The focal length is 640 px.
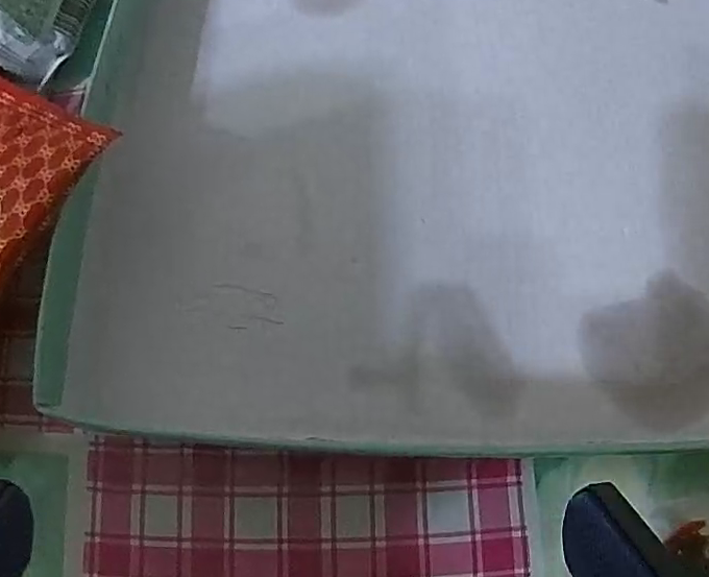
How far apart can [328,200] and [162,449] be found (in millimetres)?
88

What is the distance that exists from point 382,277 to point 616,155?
0.10 meters

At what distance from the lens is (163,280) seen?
0.18m

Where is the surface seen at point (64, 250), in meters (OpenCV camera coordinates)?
(-0.076, -0.010, 0.157)

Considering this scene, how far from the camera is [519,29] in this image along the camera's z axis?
8.88 inches

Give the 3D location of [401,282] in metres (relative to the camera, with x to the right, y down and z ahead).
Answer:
(0.014, -0.002, 0.187)

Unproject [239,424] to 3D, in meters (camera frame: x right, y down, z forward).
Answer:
(-0.031, 0.037, 0.170)

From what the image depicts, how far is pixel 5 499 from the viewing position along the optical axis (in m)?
0.09

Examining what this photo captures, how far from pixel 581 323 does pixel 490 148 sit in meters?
0.06

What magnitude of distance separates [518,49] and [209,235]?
13.2 cm

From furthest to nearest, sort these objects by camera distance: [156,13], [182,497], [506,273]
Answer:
[156,13]
[506,273]
[182,497]

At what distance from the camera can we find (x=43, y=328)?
0.475 feet

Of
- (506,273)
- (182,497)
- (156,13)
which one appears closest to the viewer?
(182,497)

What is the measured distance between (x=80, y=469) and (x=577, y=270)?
15.9 cm

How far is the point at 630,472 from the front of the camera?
0.562 feet

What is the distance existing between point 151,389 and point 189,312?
0.97 inches

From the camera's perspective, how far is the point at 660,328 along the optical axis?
0.19 m

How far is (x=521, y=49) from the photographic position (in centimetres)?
22.2

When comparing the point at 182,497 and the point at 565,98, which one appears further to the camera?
the point at 565,98

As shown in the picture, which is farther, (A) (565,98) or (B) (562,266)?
(A) (565,98)

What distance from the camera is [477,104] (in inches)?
8.32

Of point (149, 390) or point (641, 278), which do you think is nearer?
point (149, 390)

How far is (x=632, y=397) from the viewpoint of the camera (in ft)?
0.59
